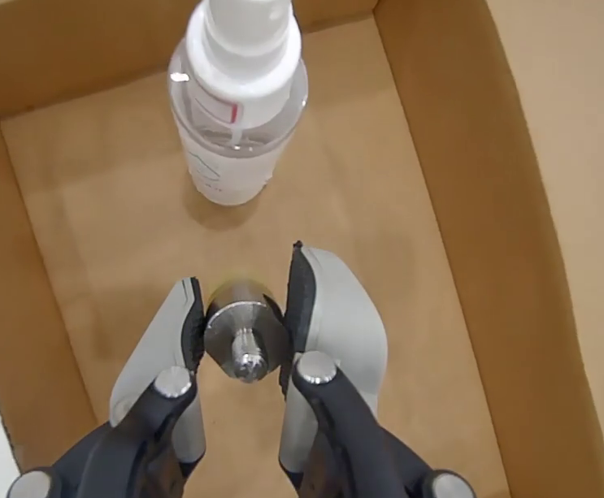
Of the spot at pixel (38, 156) and the upright spray bottle @ (238, 103), which lies nearer to the camera?
upright spray bottle @ (238, 103)

By what amount is the spot at pixel (516, 416) deeper than the spot at pixel (587, 399) in cm? Just the number.
4.2

From where this photo was taken, how far away is the spot at pixel (393, 332) in cm? Just the number.
21.1

how far is it the upright spray bottle @ (238, 103) to the spot at pixel (393, 332)
Measure in cm. Just the number.
15.7

Please identify which of the spot at pixel (471, 363) and the spot at pixel (167, 279) is nearest the camera.
spot at pixel (167, 279)

How far does the spot at pixel (545, 267) lie from the point of view of this shot in cm? Just the number.
16.4

